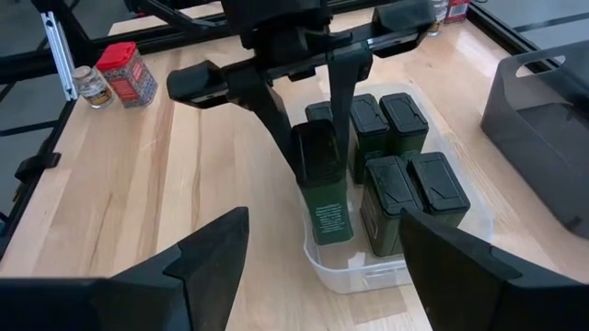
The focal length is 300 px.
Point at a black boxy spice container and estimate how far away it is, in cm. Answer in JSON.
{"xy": [446, 203], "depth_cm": 22.1}
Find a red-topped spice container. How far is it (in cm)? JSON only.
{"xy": [123, 69], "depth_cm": 43.4}
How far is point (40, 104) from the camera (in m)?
2.11
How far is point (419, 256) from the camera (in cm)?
9.1
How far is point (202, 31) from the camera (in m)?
0.59
